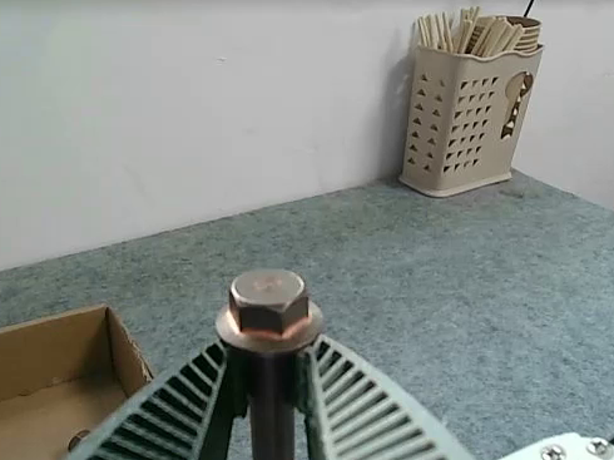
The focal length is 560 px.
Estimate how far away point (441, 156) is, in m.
0.66
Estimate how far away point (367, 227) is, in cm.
58.8
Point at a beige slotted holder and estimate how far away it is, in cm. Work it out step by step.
Pixel: (470, 99)
Edges: (461, 190), (478, 56)
Apparent size = sqrt((478 - 461)**2 + (190 - 56)**2) = 135 px
True size ~ 16.2 cm
Depth = focal length * true size / apparent size = 560 * 16.2 / 135 = 67.2 cm
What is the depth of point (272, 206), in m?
0.62
